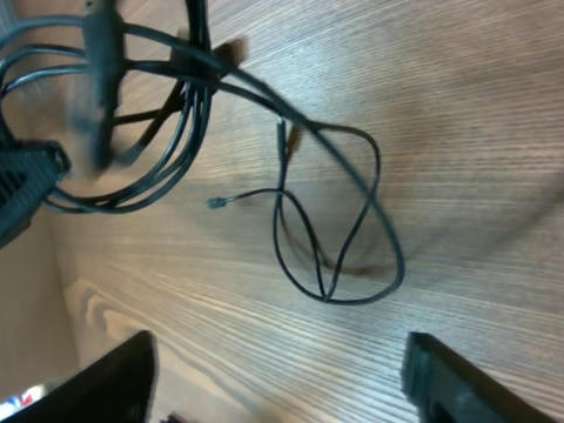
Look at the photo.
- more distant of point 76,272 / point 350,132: Point 76,272
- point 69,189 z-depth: 68.6 centimeters
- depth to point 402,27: 23.9 centimeters
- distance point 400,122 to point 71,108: 56.1 centimeters
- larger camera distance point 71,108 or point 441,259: Point 71,108
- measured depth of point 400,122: 25.2 centimeters
